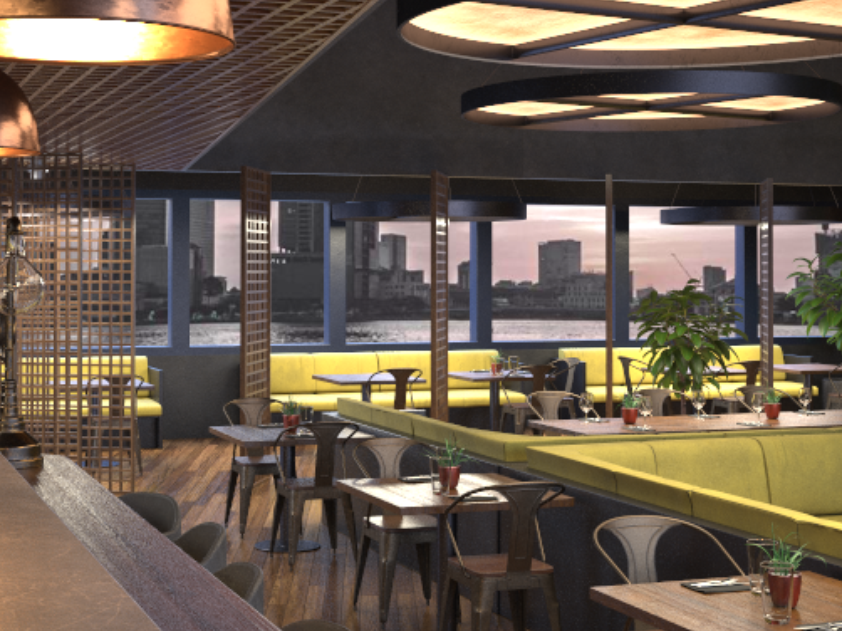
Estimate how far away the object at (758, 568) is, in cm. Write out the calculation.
Opposite edges: (760, 537), (760, 594)
Actual span ≈ 19.0 cm
Span in the image = 594 - 537 = 57 px
Focal length ≈ 1490 px
Distance = focal length × actual span / span in the image = 1490 × 19.0 / 57 = 496.7 cm
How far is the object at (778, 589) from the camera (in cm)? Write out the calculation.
Opposite edges: (780, 566), (772, 623)
Actual span ≈ 17.9 cm
Span in the image = √((780 - 772)² + (623 - 566)²) = 58 px
Distance = focal length × actual span / span in the image = 1490 × 17.9 / 58 = 459.8 cm
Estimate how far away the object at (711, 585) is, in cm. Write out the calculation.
Opposite edges: (680, 585), (748, 581)
Actual span ≈ 23.3 cm
Span in the image = √((748 - 680)² + (585 - 581)²) = 68 px
Distance = focal length × actual span / span in the image = 1490 × 23.3 / 68 = 510.5 cm
